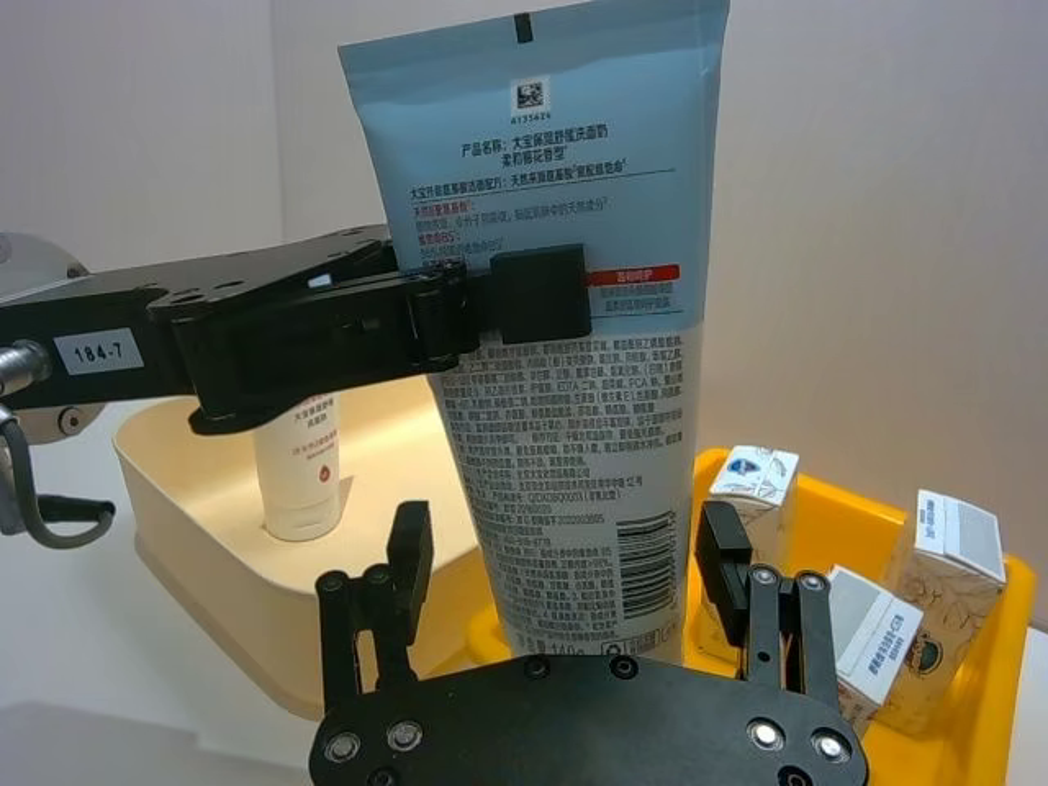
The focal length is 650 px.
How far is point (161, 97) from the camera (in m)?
0.640
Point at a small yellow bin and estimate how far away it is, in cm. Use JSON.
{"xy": [849, 531], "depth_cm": 37.0}
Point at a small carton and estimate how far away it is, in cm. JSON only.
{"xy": [947, 560], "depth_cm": 26.9}
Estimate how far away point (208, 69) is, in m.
0.662
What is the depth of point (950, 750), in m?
0.264
